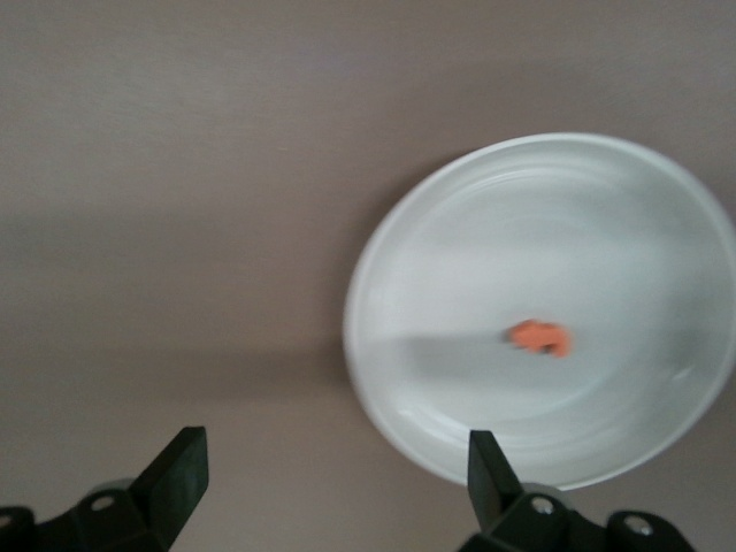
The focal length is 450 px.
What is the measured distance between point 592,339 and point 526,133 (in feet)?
0.39

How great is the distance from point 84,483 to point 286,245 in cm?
22.5

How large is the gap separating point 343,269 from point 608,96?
0.16 m

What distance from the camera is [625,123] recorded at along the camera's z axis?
220 mm

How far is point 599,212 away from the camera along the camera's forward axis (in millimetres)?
226

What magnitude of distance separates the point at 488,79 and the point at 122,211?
0.21 m

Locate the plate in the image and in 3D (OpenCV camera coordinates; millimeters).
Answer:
[460,289], at (49, 6, 243)

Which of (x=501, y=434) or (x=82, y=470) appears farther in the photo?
(x=82, y=470)

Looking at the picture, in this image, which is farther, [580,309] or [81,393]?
[81,393]

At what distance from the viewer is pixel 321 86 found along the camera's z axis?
0.730ft

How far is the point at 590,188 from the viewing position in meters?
0.22

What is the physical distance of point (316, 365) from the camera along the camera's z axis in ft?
0.88

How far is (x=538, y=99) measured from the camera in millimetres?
219

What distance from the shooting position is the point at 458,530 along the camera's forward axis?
295mm

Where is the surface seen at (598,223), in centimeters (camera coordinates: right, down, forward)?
(11.7, -2.8, 22.8)

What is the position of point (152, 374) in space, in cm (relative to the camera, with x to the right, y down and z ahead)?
(-13.6, 6.0, 27.5)

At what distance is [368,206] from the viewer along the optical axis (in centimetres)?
23.8
